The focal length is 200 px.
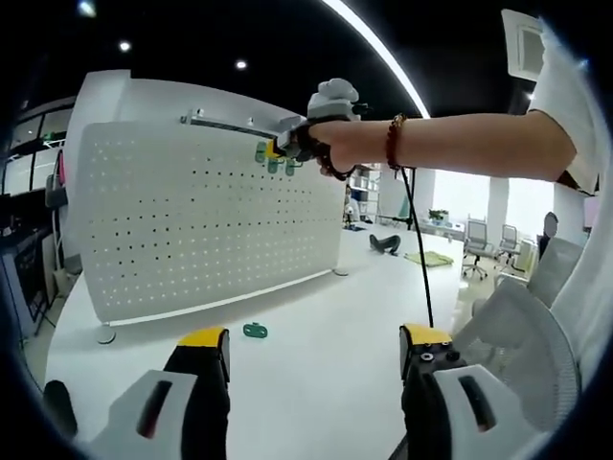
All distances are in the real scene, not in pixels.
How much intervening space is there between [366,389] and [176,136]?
1.667 ft

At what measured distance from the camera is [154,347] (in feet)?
0.73

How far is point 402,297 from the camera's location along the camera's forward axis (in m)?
0.51

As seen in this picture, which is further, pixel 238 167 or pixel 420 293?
pixel 420 293

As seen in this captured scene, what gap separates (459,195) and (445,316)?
5.34 metres

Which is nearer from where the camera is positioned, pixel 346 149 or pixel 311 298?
pixel 346 149

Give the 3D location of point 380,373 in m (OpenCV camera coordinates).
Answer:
(0.108, 0.215, 0.247)

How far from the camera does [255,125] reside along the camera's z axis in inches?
110.26

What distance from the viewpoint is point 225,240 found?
1.290 feet

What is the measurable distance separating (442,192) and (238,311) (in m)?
5.65

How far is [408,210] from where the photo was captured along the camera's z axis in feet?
6.82

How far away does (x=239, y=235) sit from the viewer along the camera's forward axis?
0.42 meters

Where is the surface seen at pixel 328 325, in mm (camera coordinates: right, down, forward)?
(35, 182, 379)

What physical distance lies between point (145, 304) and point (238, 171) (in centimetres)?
33.4

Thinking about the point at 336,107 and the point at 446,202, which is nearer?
the point at 336,107

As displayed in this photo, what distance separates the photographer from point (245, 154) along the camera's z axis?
38.5cm

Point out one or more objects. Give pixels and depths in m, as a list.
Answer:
- worktop (315, 317): 0.404 m

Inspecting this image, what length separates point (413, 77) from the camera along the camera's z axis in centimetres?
202.0
